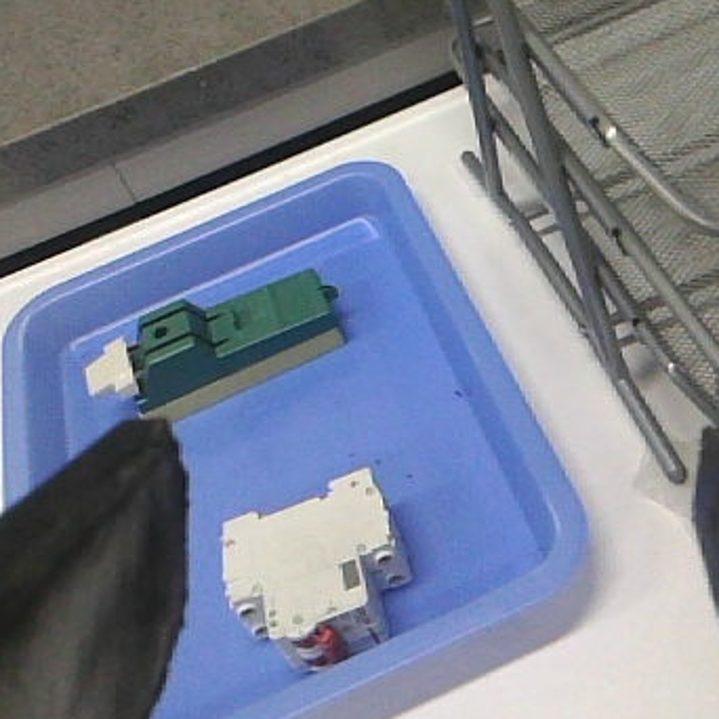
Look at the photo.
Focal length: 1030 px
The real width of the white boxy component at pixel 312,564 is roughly 75 mm.
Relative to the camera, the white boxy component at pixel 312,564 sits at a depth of 441 mm.
